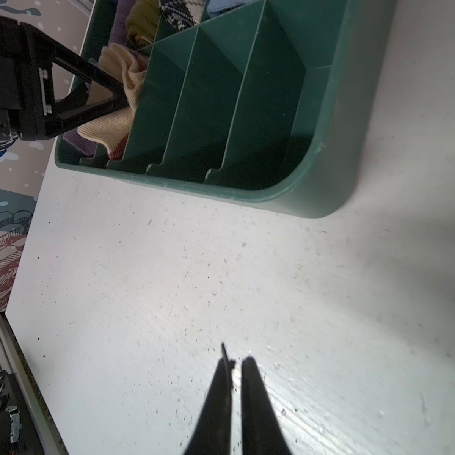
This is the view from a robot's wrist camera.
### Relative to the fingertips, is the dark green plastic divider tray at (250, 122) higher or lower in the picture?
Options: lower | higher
higher

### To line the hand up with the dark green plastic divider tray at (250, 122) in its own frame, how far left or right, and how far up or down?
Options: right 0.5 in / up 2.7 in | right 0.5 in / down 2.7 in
right 0.5 in / up 2.7 in

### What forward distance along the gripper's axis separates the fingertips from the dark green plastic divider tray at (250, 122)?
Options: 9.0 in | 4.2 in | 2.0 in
4.2 in

